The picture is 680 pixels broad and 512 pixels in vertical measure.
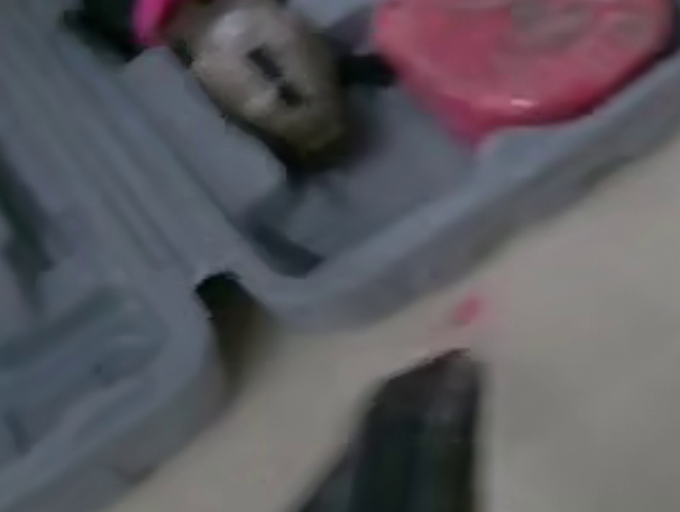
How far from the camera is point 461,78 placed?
206 mm

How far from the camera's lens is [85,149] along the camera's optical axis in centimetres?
21.5

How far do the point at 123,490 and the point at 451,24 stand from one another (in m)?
0.12

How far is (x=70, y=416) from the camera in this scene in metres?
0.17

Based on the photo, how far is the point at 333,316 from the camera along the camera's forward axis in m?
0.18

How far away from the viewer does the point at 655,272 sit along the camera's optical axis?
18.5 centimetres

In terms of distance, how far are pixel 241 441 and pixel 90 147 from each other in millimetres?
70

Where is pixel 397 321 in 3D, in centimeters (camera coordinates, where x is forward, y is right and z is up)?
(19.1, 1.1, -1.3)

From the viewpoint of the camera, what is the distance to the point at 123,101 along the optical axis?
0.717 ft

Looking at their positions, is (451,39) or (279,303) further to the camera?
(451,39)

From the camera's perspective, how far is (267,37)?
224 millimetres

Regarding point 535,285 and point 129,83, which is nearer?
point 535,285

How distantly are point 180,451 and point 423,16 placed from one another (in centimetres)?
10.4

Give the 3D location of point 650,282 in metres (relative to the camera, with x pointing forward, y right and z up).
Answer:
(0.184, 0.059, -0.005)

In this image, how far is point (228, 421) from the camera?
0.613 feet

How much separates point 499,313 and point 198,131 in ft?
0.24

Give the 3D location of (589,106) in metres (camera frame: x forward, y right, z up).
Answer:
(0.198, 0.050, 0.030)

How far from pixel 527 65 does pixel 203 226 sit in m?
0.07

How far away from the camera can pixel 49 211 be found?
0.689ft

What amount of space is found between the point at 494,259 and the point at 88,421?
0.259 ft

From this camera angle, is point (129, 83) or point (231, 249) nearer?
point (231, 249)
